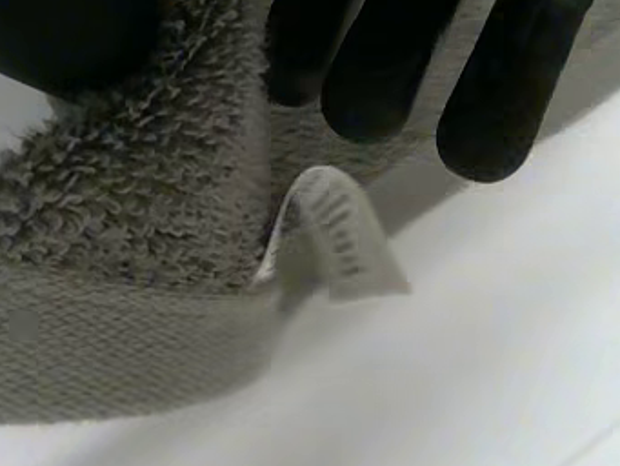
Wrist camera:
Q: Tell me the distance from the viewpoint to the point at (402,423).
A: 20.6 centimeters.
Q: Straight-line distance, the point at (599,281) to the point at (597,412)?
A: I'd say 4.0 centimeters.
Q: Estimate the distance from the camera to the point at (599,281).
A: 23.2 centimeters, roughly.
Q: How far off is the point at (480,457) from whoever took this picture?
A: I'd estimate 21.7 centimeters.
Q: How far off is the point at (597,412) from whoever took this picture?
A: It's about 23.2 centimeters away.
